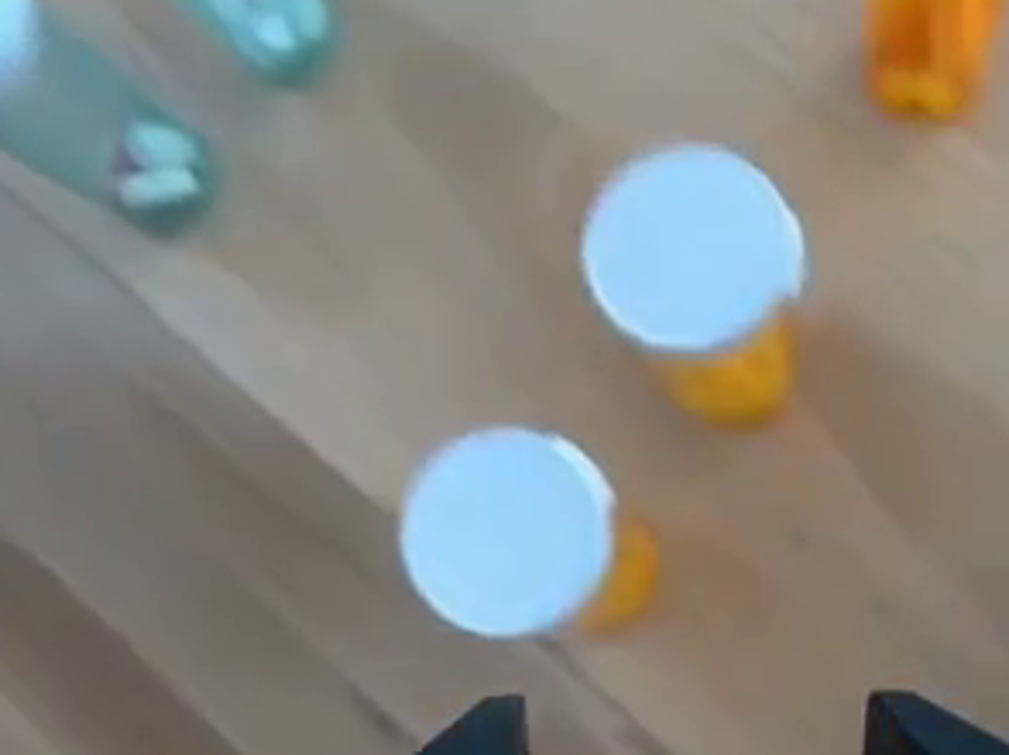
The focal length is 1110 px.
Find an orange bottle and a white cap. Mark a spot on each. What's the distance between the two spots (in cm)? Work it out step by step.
Orange bottle: pixel (955, 15), depth ≈ 16.7 cm
White cap: pixel (691, 248), depth ≈ 14.0 cm
Offset in the image plane ≈ 6.0 cm
Depth offset = 16.7 − 14.0 = 2.7 cm
Distance = √(offset in the image plane² + depth offset²) = √(6.0² + 2.7²) = 6.6 cm
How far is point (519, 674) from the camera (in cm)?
35.6
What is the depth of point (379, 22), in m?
0.226
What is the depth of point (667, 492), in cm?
19.9
